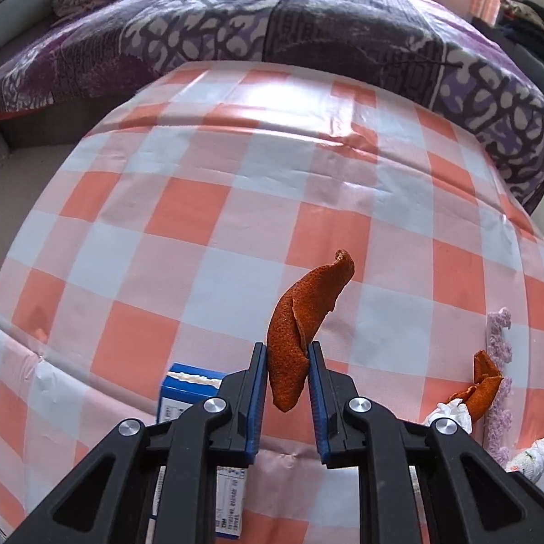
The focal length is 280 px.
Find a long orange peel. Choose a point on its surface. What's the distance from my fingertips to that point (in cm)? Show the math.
Where the fingertips would meet: pixel (287, 356), depth: about 13.1 cm
Long orange peel: pixel (302, 319), depth: about 11.7 cm
Ahead = object depth - fingertip depth = 11.7 - 13.1 = -1.4 cm
Right of the fingertips: about 0.7 cm
Down from the fingertips: about -2.0 cm
Distance = sqrt(ahead^2 + right^2 + down^2) = sqrt((-1.4)^2 + 0.7^2 + (-2.0)^2) = 2.5 cm
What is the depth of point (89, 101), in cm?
40.7
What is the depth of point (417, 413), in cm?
15.7
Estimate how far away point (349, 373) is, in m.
0.166
